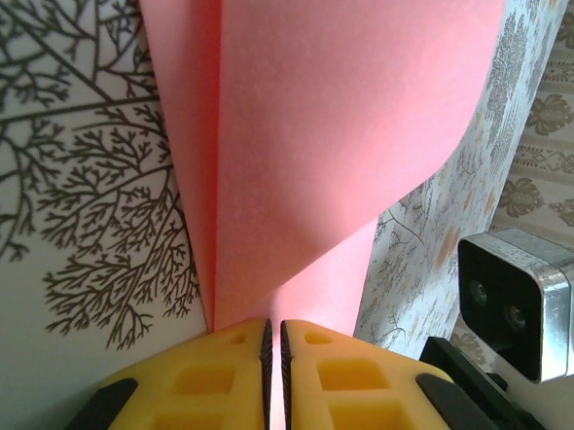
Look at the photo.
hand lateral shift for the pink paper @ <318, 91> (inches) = right 0.3
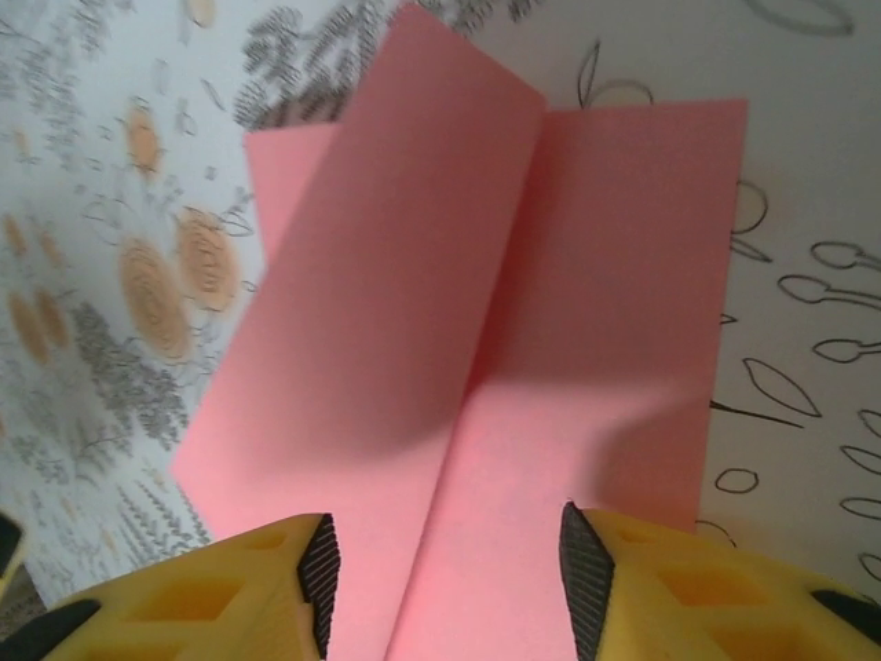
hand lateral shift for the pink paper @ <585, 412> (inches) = right 0.9
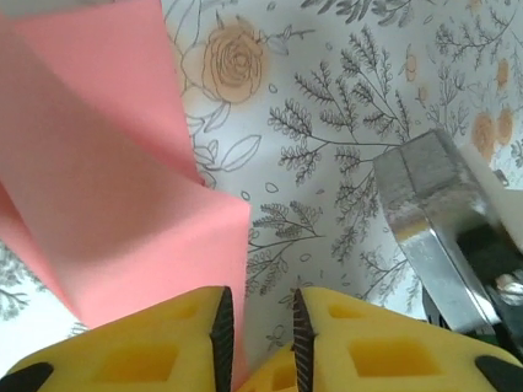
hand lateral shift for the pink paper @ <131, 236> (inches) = left 1.4
